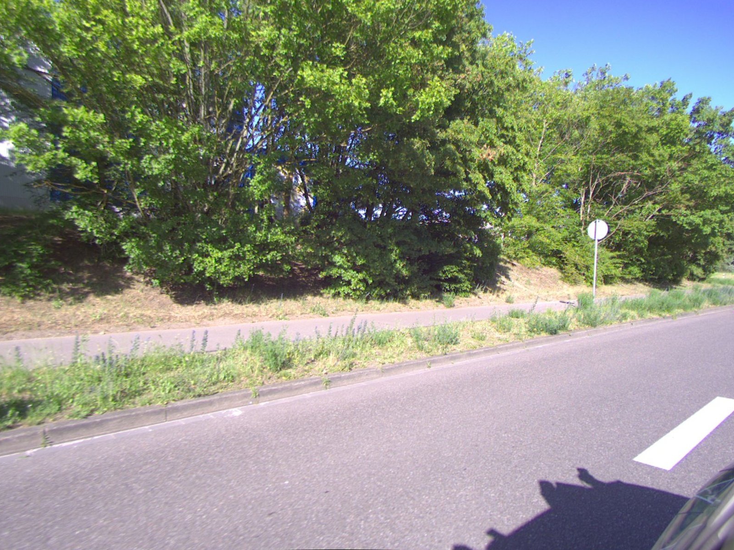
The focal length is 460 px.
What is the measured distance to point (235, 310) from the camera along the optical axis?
10058 millimetres

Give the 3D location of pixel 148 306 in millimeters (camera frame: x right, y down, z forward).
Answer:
(-4599, 636, 9370)

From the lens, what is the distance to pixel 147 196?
9674mm

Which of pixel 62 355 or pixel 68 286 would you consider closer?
pixel 62 355

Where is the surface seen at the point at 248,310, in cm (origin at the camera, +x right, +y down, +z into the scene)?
(-271, 77, 1029)

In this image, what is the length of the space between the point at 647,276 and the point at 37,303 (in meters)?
36.0

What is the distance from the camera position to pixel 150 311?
9.08 metres

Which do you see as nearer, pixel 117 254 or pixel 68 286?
pixel 68 286

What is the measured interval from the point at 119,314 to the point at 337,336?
4354mm

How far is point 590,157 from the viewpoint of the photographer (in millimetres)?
25896

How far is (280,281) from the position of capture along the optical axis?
42.7 ft

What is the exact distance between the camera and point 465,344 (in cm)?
832

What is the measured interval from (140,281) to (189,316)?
82.0 inches

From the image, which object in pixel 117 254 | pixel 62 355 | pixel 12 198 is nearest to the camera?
pixel 62 355

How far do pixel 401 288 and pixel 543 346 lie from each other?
19.5 ft

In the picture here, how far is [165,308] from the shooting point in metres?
9.44

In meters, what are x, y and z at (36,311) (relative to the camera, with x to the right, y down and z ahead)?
(-6.07, 0.65, 8.06)

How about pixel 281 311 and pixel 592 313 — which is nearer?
pixel 281 311

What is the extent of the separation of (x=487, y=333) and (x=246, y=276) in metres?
6.56

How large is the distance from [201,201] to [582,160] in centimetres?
2352

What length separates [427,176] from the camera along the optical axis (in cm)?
1104

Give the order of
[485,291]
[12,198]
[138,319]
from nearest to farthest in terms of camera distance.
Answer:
[138,319]
[485,291]
[12,198]

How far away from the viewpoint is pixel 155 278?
10571 millimetres
